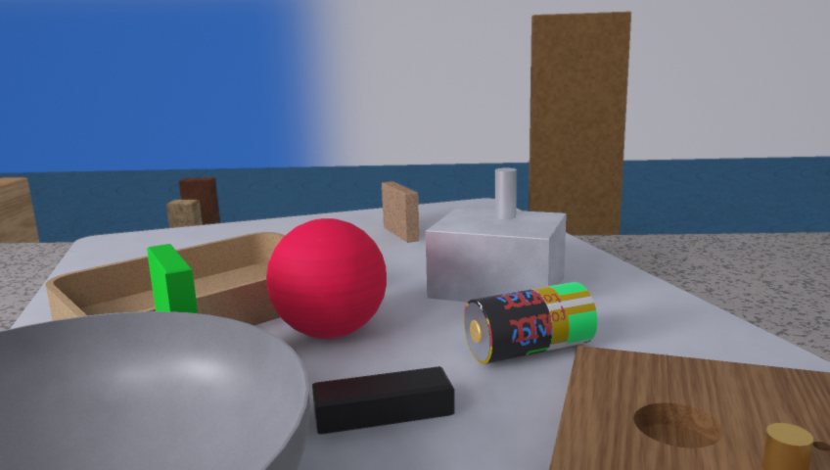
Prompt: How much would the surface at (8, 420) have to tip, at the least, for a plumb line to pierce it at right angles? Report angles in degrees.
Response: 40

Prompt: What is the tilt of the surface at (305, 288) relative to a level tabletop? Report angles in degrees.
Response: 78

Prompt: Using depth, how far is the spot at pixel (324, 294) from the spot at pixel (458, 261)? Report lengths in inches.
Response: 4.2

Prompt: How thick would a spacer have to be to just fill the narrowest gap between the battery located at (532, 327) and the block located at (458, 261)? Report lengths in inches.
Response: 1.1

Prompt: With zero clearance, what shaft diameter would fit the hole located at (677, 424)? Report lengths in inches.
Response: 1.3

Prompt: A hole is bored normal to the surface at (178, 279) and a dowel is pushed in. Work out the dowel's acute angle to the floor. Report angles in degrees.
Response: 0

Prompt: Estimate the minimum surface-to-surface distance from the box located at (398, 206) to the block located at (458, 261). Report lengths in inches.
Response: 3.0

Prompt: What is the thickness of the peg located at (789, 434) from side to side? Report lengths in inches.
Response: 0.5

